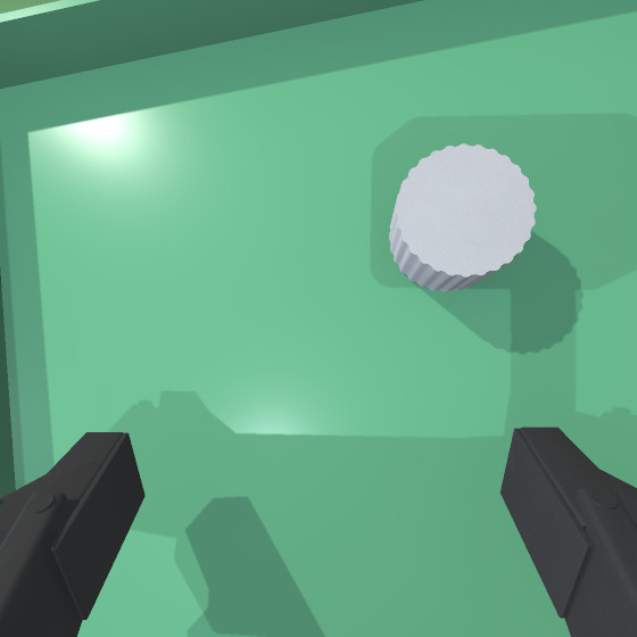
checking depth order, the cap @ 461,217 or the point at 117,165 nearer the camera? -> the cap @ 461,217
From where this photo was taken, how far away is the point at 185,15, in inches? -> about 5.2 inches
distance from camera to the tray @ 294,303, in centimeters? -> about 13.4 centimeters
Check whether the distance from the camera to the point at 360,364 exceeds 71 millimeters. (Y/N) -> Y
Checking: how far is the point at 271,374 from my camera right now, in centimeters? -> about 13.3 centimeters
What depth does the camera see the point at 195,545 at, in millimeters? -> about 130 millimeters
